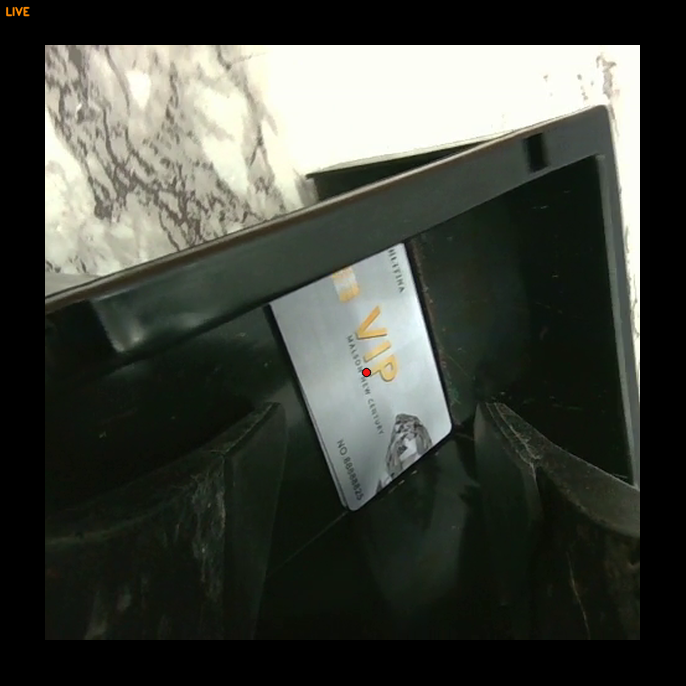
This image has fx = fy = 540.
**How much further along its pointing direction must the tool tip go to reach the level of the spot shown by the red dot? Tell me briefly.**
Estimated 1.1 in.

